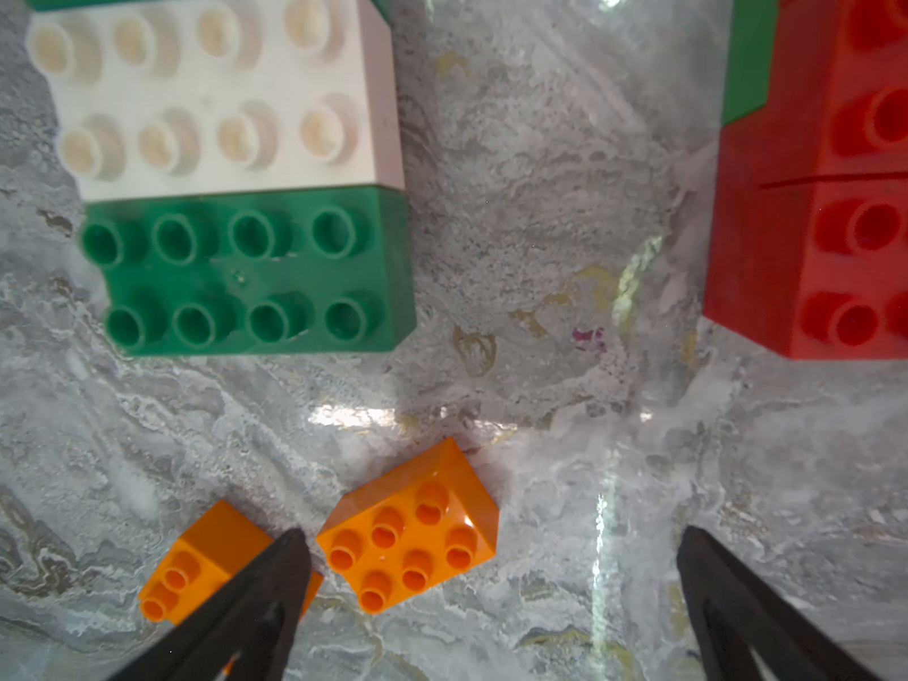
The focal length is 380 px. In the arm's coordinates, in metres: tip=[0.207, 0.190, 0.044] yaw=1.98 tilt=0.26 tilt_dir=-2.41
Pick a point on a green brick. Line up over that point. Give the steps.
Green brick: at (268, 273)
Where the gripper would land: (501, 469)
Offset right in the picture ≈ -0.046 m
Offset up in the picture ≈ 0.064 m
Picture right, in the arm's axes = (cos(yaw), sin(yaw)) = (cos(1.98), sin(1.98)) = (-0.398, 0.917)
Picture up, in the arm's axes = (-sin(yaw), cos(yaw)) = (-0.917, -0.398)
Move = offset right × picture right + offset up × picture up = -0.046 × (-0.398, 0.917) + 0.064 × (-0.917, -0.398) = (-0.040, -0.068) m
Target = tip + move = (0.207, 0.190) + (-0.040, -0.068) = (0.167, 0.122) m
Distance to move = √((-0.040)² + (-0.068)²) = 0.079 m
Lined up before moving (within 0.02 m)? 0.079 ≥ 0.02, so no
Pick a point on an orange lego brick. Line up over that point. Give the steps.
Orange lego brick: at (412, 528)
Where the gripper would land: (501, 469)
Offset right in the picture ≈ -0.026 m
Offset up in the picture ≈ -0.009 m
Picture right, in the arm's axes = (cos(yaw), sin(yaw)) = (cos(1.98), sin(1.98)) = (-0.398, 0.917)
Picture up, in the arm's axes = (-sin(yaw), cos(yaw)) = (-0.917, -0.398)
Move = offset right × picture right + offset up × picture up = -0.026 × (-0.398, 0.917) + (-0.009) × (-0.917, -0.398) = (0.019, -0.020) m
Target = tip + move = (0.207, 0.190) + (0.019, -0.020) = (0.226, 0.170) m
Distance to move = √(0.019² + (-0.020)²) = 0.028 m
Lined up before moving (within 0.02 m)? 0.028 ≥ 0.02, so no
